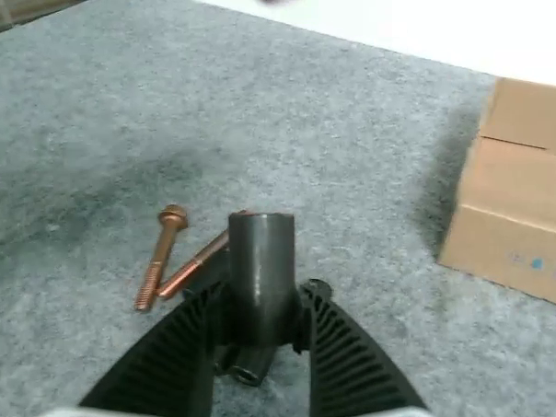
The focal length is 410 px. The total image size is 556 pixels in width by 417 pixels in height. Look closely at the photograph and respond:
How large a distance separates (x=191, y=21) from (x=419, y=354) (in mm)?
506

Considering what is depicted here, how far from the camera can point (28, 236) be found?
28.2cm

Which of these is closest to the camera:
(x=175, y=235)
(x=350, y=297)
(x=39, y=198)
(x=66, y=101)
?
(x=350, y=297)

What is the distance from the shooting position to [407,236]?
26.5 centimetres

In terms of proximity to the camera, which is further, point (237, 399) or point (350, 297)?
point (350, 297)

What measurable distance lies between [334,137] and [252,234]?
24.9cm

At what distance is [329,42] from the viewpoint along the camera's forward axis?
0.48m

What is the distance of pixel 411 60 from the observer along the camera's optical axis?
0.44 metres

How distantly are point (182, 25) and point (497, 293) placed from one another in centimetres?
48.9

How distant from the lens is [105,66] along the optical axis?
0.47 metres

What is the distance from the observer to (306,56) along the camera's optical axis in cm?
45.7

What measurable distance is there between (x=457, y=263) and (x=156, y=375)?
0.660 ft

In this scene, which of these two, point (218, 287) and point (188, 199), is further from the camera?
point (188, 199)

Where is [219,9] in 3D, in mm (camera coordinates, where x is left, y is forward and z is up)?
(80, 580, 274)

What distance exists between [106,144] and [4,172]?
8.0 centimetres

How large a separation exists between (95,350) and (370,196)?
7.72 inches

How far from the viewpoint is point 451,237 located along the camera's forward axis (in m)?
0.23

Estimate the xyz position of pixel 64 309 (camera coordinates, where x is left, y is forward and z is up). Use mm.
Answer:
(121, 239, -58)

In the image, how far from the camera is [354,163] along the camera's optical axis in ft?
1.05

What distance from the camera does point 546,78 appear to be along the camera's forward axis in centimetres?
38.7

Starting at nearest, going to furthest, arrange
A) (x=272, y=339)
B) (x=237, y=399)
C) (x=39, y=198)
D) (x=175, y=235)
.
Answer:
(x=272, y=339) < (x=237, y=399) < (x=175, y=235) < (x=39, y=198)

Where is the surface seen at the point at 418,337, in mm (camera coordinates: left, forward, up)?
(-73, 215, -67)

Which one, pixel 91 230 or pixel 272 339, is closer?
pixel 272 339
